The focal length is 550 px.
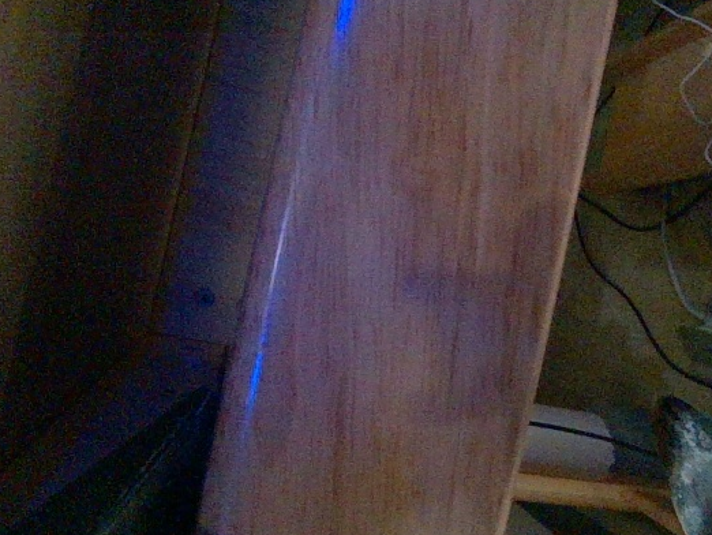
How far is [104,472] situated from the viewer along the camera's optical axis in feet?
0.242

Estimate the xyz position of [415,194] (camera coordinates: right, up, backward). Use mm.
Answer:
(9, 10, -78)

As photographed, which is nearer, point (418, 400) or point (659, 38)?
point (418, 400)

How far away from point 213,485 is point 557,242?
6.1 cm

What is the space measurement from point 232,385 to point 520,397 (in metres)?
0.042

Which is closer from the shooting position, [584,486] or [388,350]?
[388,350]

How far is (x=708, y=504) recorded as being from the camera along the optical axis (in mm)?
81

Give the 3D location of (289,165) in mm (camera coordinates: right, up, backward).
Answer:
(-9, 14, -77)

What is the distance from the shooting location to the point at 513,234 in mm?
80

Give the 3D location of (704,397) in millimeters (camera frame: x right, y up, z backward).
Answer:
(481, -179, -712)

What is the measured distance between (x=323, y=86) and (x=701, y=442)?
0.265 ft

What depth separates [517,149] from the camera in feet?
0.261

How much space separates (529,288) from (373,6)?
46mm

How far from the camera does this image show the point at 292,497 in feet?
0.250

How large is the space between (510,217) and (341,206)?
2.5 cm

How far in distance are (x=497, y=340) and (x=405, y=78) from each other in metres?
0.040

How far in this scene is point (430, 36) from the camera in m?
0.078

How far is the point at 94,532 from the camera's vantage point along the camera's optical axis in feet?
0.214

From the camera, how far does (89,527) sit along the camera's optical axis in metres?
0.065

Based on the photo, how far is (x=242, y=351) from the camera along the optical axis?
0.255 feet
